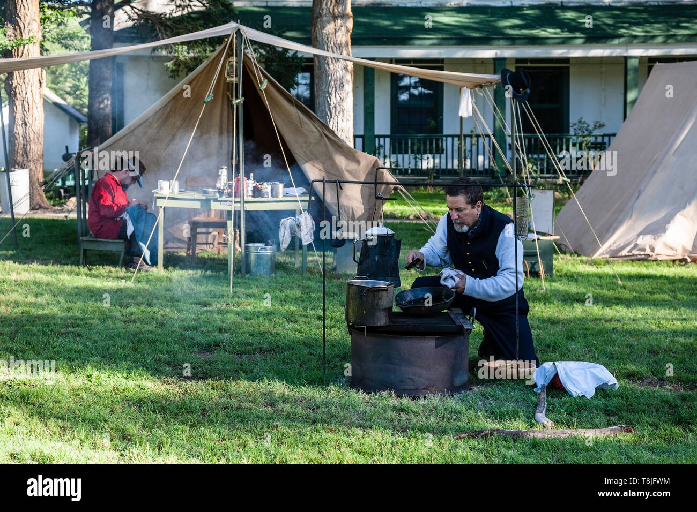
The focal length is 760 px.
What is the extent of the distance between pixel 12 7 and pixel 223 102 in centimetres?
542

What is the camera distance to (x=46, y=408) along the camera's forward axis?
13.4 feet

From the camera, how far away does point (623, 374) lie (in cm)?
479

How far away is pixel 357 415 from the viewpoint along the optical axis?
402 centimetres

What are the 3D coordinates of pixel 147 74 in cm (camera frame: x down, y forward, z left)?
(-379, 1587, 419)

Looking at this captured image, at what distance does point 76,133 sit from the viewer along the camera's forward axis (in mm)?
33219

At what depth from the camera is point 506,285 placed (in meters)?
4.51

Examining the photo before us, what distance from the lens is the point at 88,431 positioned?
379 cm

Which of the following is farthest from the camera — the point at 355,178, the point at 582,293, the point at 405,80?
the point at 405,80

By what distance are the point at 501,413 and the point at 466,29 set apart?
42.7 feet

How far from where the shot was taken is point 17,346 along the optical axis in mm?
5254

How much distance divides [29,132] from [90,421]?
10.6 meters

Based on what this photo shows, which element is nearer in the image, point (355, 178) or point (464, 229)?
point (464, 229)

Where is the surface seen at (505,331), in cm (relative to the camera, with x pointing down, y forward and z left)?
(47, 477, -98)

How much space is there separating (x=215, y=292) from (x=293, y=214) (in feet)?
7.60

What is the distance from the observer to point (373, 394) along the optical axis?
4.29 m

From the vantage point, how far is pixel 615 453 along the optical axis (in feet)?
11.6

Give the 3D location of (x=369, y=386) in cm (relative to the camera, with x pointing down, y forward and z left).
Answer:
(74, 433, -12)

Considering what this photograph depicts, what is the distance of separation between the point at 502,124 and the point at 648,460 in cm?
1235

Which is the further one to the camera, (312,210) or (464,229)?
(312,210)

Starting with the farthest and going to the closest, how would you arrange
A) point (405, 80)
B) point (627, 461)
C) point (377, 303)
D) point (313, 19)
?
1. point (405, 80)
2. point (313, 19)
3. point (377, 303)
4. point (627, 461)

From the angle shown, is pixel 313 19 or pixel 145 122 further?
pixel 313 19

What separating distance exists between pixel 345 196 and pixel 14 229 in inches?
186
